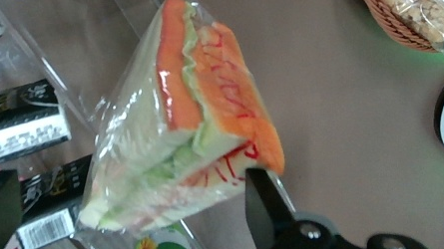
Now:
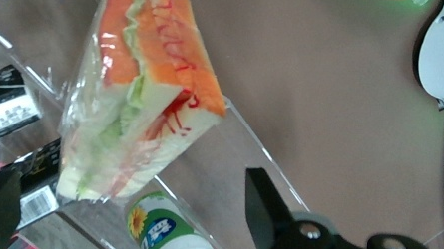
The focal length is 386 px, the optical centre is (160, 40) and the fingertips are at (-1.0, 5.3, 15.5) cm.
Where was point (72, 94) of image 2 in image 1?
[109, 120]
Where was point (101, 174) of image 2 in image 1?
[132, 209]
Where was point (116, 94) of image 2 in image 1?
[178, 139]
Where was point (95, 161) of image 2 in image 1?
[131, 197]
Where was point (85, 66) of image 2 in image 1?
[130, 96]
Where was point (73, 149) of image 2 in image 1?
[111, 183]
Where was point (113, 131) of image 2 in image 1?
[161, 172]
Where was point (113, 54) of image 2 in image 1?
[174, 95]
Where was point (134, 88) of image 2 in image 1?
[199, 135]
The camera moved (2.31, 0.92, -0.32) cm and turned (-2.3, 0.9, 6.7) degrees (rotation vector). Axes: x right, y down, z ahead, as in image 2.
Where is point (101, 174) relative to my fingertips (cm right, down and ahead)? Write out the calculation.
Match in image 1: (132, 209)
Lens distortion: small
With the camera's turn undone = (132, 209) rotated by (2.3, -0.9, -6.7) degrees = (145, 193)
Shift in x = 145 − 101 = 44 px
Pixels from centre = 145 − 160 = -15 px
Depth = (focal length × move right − pixels from centre × move ahead) / shift = (386 × 2.31 − (-15) × (-0.32)) / 44 = (891.66 − 4.8) / 44 = 886.86 / 44 = 20.2 cm
Right of the camera = (x − centre x) × depth / focal length = (101 − 160) × 20.2 / 386 = -3.1 cm
Down from the camera = (y − centre y) × depth / focal length = (174 − 40) × 20.2 / 386 = 7.0 cm
From the fingertips = (right, down, depth) − fingertips = (-3.1, 7.0, 20.2) − (-1.0, 5.3, 15.5) = (-2.1, 1.7, 4.7) cm
Would closing now pinch that exact spot? no
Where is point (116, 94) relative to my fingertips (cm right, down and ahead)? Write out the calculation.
Match in image 1: (178, 139)
Lens distortion: small
With the camera's turn undone = (178, 139) rotated by (2.3, -0.9, -6.7) degrees = (182, 120)
Shift in x = 182 − 116 = 66 px
Pixels from centre = 182 − 160 = 22 px
Depth = (focal length × move right − pixels from centre × move ahead) / shift = (386 × 2.31 − 22 × (-0.32)) / 66 = (891.66 − (-7.04)) / 66 = 898.7 / 66 = 13.6 cm
Right of the camera = (x − centre x) × depth / focal length = (116 − 160) × 13.6 / 386 = -1.6 cm
Down from the camera = (y − centre y) × depth / focal length = (94 − 40) × 13.6 / 386 = 1.9 cm
From the fingertips = (right, down, depth) − fingertips = (-1.6, 1.9, 13.6) − (-1.0, 5.3, 15.5) = (-0.6, -3.4, -1.9) cm
Would closing now pinch that exact spot? no
